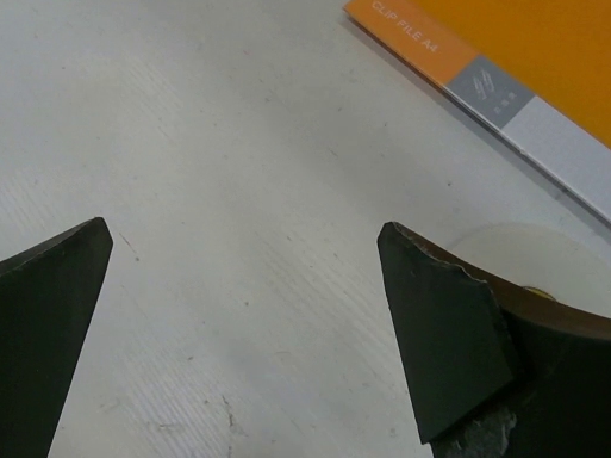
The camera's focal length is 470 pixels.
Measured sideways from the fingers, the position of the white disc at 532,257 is 6.3 inches to the right.
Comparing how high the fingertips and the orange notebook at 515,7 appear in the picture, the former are lower.
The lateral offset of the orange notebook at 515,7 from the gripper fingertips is 6.7 inches to the right.
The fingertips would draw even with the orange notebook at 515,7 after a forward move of 7.8 inches.
